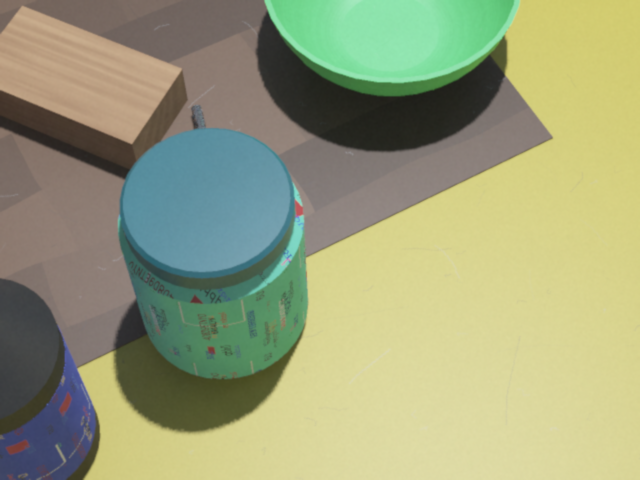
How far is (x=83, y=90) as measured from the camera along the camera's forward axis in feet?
2.318

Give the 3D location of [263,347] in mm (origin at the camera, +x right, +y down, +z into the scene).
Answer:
(-27, 52, 627)

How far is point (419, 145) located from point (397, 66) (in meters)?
0.053

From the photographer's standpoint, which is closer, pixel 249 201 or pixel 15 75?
pixel 249 201

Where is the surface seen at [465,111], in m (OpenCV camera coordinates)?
(0.082, -0.072, 0.730)

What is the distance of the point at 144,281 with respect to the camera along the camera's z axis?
0.579m

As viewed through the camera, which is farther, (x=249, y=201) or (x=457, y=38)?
(x=457, y=38)

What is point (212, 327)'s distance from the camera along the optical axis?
595 millimetres

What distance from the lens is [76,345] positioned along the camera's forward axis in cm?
66.3

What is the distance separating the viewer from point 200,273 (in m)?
0.559

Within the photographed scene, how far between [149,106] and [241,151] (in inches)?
5.06

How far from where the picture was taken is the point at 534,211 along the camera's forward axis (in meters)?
0.699

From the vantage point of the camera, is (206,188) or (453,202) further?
(453,202)

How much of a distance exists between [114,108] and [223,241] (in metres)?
0.167

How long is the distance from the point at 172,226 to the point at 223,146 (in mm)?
47

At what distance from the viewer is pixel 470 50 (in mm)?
731

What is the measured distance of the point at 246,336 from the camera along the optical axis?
60.9cm

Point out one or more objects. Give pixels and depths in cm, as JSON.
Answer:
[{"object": "jar", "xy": [215, 251], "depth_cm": 56.4}]
